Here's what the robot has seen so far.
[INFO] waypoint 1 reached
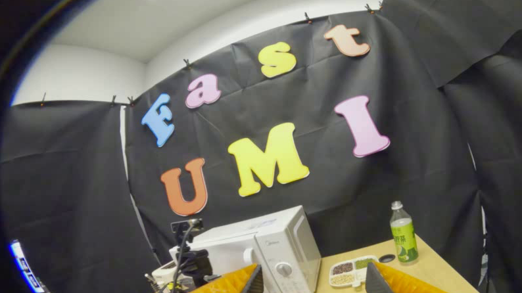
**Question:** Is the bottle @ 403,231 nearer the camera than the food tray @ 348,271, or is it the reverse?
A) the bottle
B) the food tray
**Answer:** A

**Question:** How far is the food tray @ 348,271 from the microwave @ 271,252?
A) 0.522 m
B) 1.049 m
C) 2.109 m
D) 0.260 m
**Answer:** D

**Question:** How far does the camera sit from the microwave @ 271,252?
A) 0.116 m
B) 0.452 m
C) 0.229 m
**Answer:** B

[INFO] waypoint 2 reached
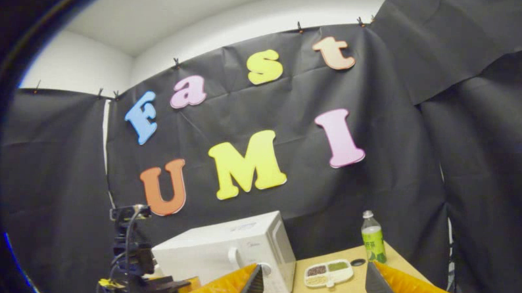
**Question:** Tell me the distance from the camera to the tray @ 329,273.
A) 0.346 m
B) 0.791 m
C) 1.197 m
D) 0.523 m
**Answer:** D

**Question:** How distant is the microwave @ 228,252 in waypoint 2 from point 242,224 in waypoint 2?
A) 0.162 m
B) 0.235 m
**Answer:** A

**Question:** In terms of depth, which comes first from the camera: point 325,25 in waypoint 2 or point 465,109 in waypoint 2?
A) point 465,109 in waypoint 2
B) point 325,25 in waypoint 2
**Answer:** A

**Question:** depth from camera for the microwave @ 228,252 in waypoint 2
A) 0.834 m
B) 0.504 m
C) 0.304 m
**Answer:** B

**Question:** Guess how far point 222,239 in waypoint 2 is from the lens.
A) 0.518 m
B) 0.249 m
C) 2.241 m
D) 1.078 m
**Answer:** A

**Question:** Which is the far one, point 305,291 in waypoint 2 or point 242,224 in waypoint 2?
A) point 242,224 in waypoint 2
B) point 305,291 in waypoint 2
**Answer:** A

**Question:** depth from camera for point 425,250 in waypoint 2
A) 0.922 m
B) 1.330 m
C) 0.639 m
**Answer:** C

